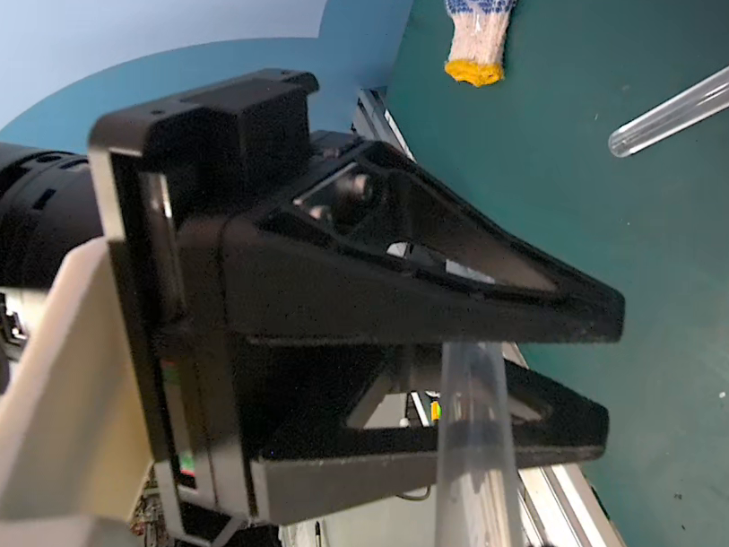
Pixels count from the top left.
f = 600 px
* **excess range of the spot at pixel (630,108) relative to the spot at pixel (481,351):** 0.157 meters
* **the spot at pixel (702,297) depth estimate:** 0.245 meters
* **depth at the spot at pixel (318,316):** 0.126 meters
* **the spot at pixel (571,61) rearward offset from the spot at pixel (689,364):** 0.080 meters
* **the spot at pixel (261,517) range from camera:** 0.140 meters
